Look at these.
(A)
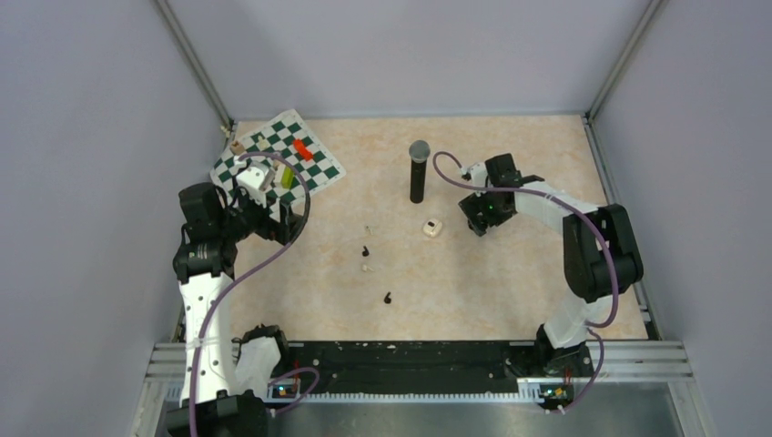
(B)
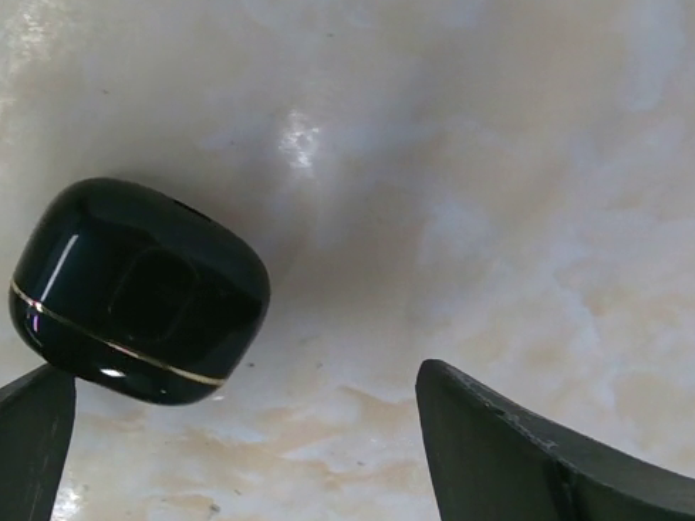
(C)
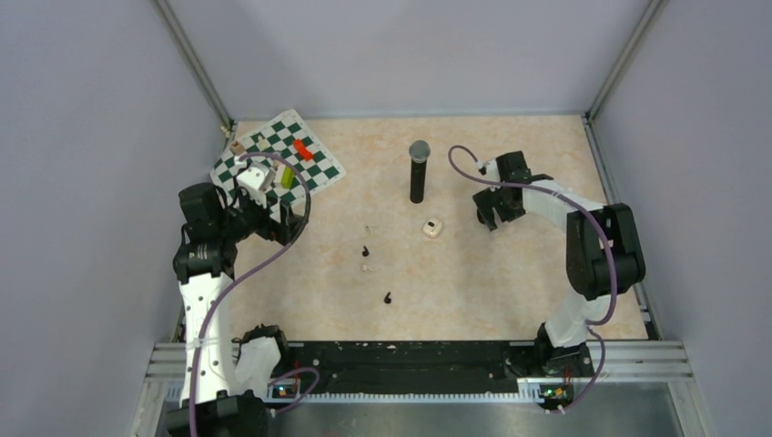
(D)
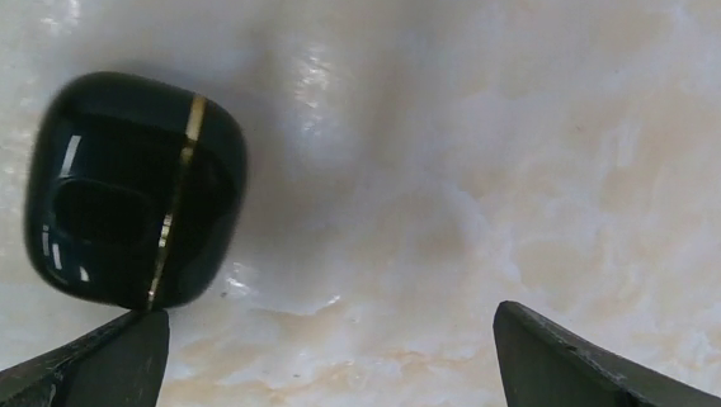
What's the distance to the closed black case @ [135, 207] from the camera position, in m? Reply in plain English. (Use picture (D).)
About 0.11 m from the camera.
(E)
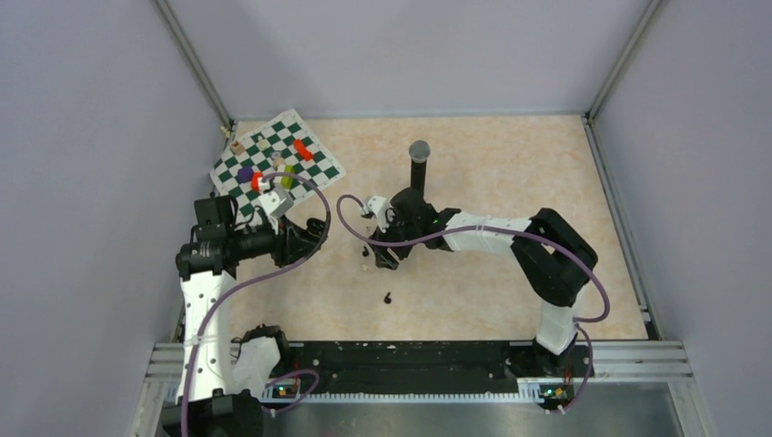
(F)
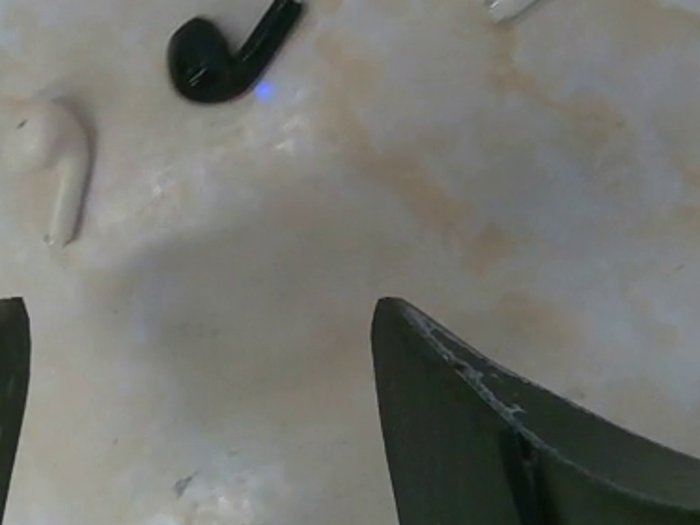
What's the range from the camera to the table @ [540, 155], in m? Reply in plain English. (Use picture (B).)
Close to 0.16 m.
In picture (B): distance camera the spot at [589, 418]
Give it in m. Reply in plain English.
Around 0.19 m.
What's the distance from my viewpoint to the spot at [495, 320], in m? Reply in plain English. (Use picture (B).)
Looks like 0.17 m.
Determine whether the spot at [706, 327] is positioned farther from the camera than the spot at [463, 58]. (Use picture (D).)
Yes.
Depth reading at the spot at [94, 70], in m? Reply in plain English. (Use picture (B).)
Depth: 0.12 m.
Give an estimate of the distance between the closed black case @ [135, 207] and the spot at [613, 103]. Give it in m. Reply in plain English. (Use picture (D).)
Just about 0.13 m.
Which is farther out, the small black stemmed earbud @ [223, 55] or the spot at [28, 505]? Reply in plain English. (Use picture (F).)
It would be the spot at [28, 505].
